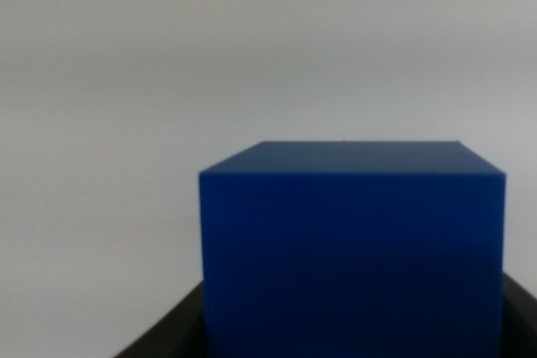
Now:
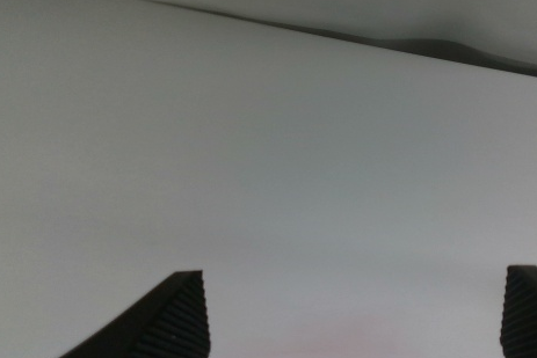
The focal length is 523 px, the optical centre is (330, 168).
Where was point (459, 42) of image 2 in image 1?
out of view
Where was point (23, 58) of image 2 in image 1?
out of view
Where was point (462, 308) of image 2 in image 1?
[522, 94]
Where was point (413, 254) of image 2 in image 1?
[435, 23]
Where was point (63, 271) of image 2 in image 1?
out of view
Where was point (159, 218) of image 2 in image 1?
[54, 39]
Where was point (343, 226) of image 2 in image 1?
[319, 0]
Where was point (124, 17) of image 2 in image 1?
out of view
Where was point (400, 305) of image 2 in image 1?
[421, 104]
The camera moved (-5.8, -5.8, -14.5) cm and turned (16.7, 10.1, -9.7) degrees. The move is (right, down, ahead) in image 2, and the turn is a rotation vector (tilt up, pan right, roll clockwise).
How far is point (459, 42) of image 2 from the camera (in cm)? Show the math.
Match in image 1: out of view, so can't triangulate
Depth by eye ≈ 49.9 cm
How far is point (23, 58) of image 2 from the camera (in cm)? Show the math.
Match in image 1: out of view, so can't triangulate
Depth by eye ≈ 45.3 cm
